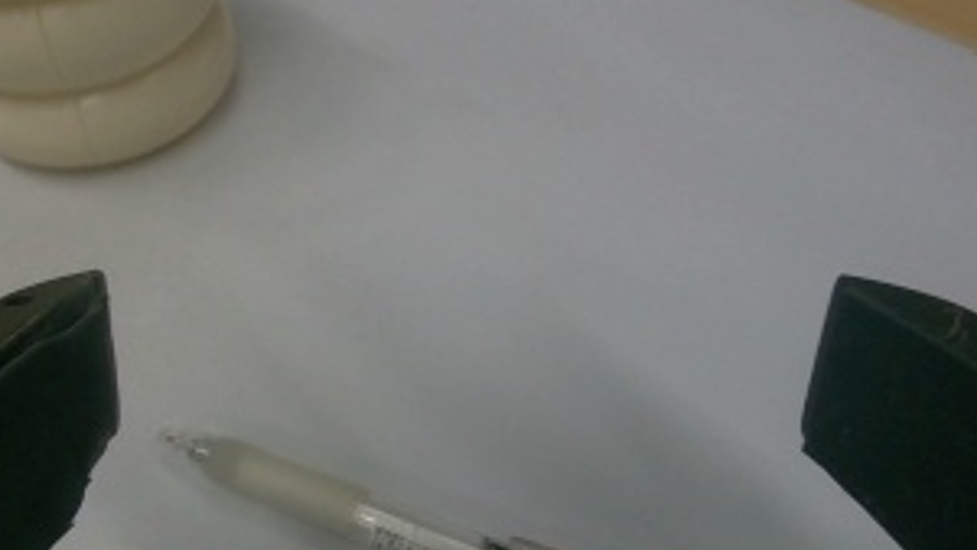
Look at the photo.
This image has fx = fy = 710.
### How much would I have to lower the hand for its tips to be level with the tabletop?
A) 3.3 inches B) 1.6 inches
A)

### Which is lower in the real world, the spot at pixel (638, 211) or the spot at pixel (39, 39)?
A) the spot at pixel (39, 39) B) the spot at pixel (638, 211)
B)

